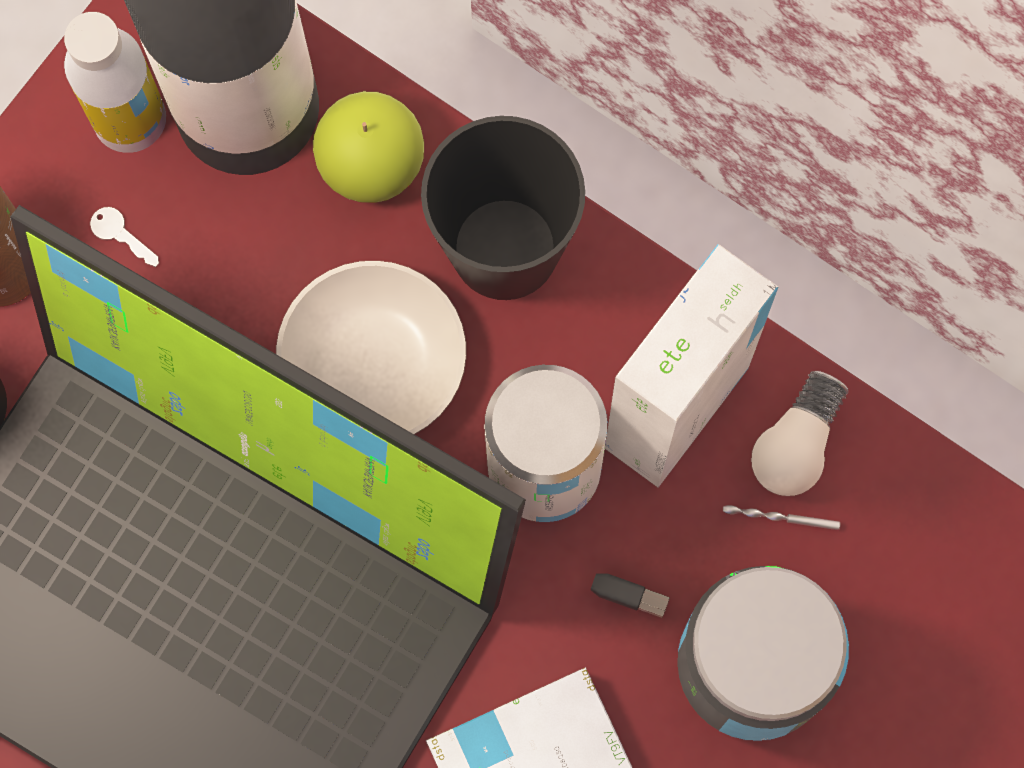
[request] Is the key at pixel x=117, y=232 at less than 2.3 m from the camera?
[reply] yes
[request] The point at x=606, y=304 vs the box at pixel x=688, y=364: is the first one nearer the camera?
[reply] no
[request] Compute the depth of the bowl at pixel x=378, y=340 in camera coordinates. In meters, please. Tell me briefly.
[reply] That's 1.41 m.
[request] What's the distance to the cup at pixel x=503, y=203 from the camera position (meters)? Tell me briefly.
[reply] The depth is 1.43 m.
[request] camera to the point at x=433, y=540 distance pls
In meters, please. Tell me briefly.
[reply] Maybe 1.30 m.
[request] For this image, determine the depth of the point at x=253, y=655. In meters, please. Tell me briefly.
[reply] 1.36 m or so.
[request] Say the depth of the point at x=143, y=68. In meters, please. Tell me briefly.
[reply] It's 1.36 m away.
